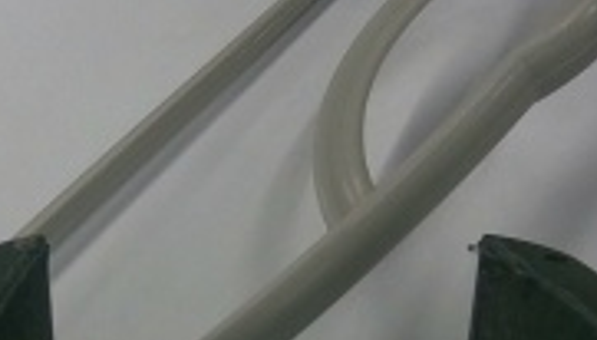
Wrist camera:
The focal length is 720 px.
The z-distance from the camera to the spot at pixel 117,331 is 16 cm.
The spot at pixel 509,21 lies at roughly 20 cm from the camera.
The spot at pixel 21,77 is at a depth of 23 cm.
